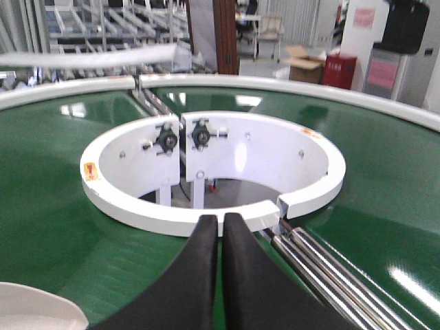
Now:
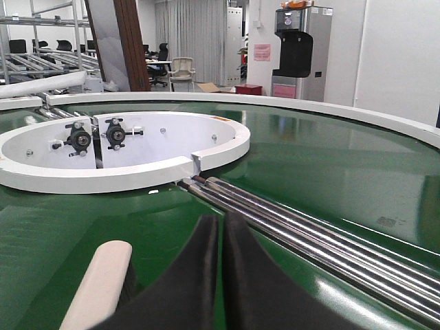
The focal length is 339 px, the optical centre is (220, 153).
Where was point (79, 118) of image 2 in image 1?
[168, 118]
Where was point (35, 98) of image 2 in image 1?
[129, 80]
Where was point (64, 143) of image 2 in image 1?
[153, 144]
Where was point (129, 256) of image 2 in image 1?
out of view
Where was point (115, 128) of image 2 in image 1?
[201, 130]
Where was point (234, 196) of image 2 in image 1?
[322, 266]
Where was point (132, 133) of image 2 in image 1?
[216, 135]
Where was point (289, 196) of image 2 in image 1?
[385, 278]
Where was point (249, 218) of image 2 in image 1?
[337, 308]
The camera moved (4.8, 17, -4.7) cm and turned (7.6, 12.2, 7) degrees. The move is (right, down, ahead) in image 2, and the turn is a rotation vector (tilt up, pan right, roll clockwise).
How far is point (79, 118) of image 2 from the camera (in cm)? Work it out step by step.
Match in image 1: (168, 118)
Lens distortion: small
With the camera's turn undone = (168, 118) rotated by (-7.6, -12.2, -7) degrees = (89, 174)
Disparity in y = 174 - 118 = 56 px
Pixels from centre = 174 - 153 = 21 px
Depth = (focal length · move down - pixels from centre · move ahead) / disparity = (339 · 17 - 21 · (-4.7)) / 56 = (5763 - (-98.7)) / 56 = 5861.7 / 56 = 104.7 cm
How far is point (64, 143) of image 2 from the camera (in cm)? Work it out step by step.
Match in image 1: (153, 144)
Lens distortion: small
With the camera's turn undone = (153, 144) rotated by (-7.6, -12.2, -7) degrees = (75, 204)
Disparity in y = 204 - 143 = 61 px
Pixels from centre = 204 - 153 = 51 px
Depth = (focal length · move down - pixels from centre · move ahead) / disparity = (339 · 17 - 51 · (-4.7)) / 61 = (5763 - (-239.7)) / 61 = 6002.7 / 61 = 98.4 cm
